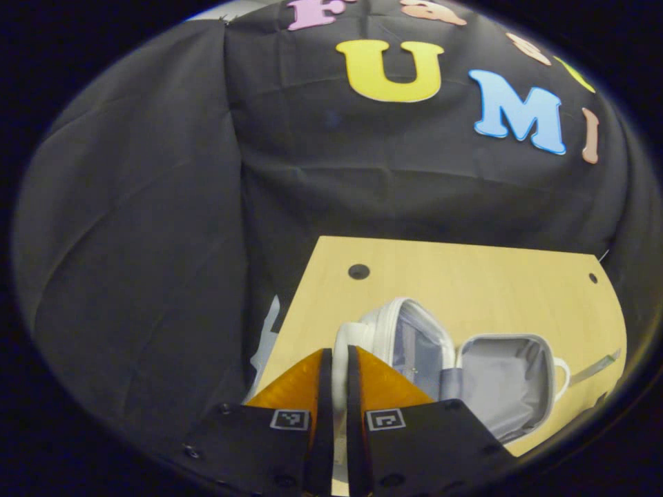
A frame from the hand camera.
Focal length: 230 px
Report the depth value at the surface at (425,293).
Options: 545 mm | 1910 mm | 1020 mm
Answer:
545 mm
Report the depth value at the surface at (289,178).
Options: 883 mm | 458 mm | 237 mm
Answer:
883 mm
Report the depth value at the surface at (312,181).
Options: 867 mm | 1737 mm
Answer:
867 mm
Report the depth value at the surface at (435,166).
Options: 692 mm | 1095 mm | 2740 mm | 1732 mm
Answer:
692 mm
Report the depth value at the surface at (493,176).
Options: 633 mm | 1149 mm | 2086 mm
Answer:
633 mm
Report the depth value at the surface at (367,413).
Options: 59 mm | 97 mm
Answer:
59 mm
Can you tell how far the surface at (479,180) is from the camera?
Options: 665 mm | 426 mm
Answer:
665 mm
I want to know how far the surface at (435,166) is from the surface at (312,181).
Options: 488 mm | 741 mm | 1704 mm | 1123 mm
Answer:
488 mm
